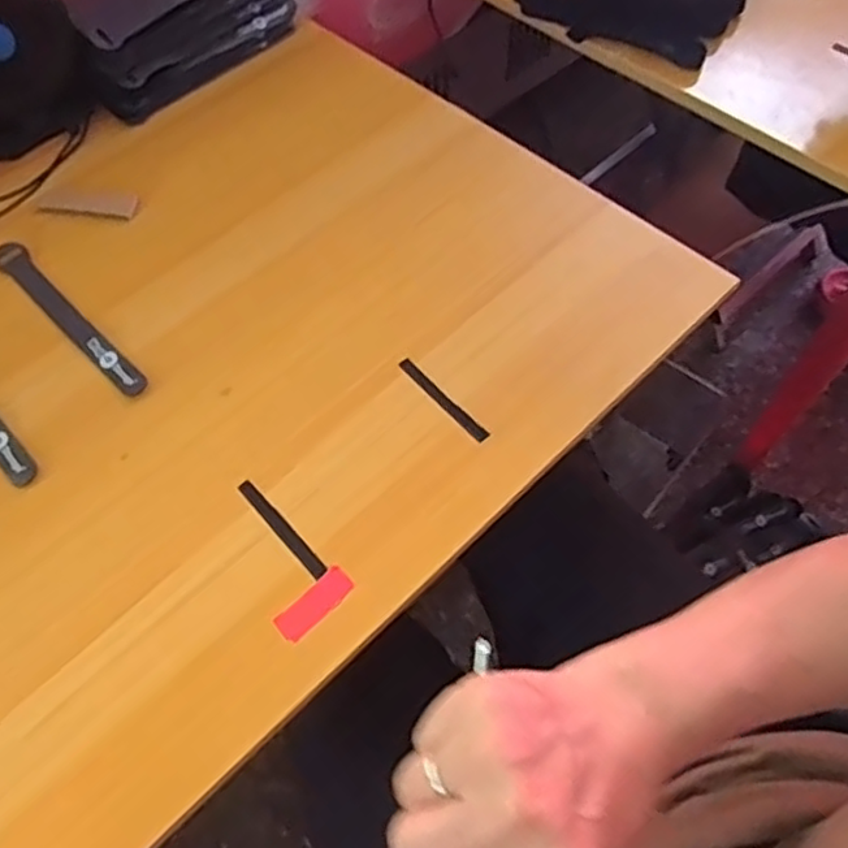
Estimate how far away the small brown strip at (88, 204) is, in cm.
64.4
